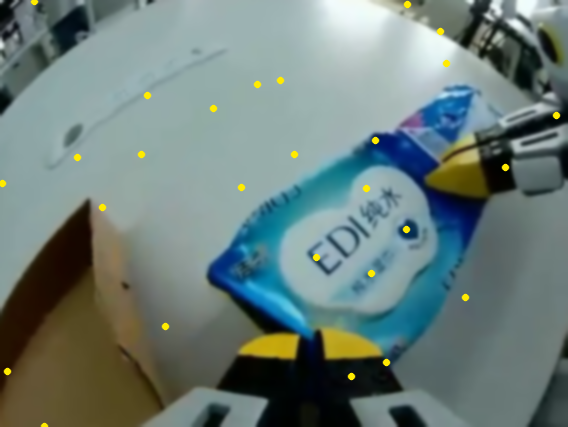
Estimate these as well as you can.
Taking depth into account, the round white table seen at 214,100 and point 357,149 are 173 mm apart.
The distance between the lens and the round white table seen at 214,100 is 253 mm.
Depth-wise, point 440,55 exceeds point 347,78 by 58 mm.
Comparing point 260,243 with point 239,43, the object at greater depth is point 239,43.
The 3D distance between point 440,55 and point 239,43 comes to 349 mm.
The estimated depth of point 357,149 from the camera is 171 mm.
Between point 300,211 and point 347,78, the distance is 215 mm.
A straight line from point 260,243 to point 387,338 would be 87 mm long.
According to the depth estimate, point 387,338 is 119 mm from the camera.
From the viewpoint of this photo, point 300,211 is 147 mm away.
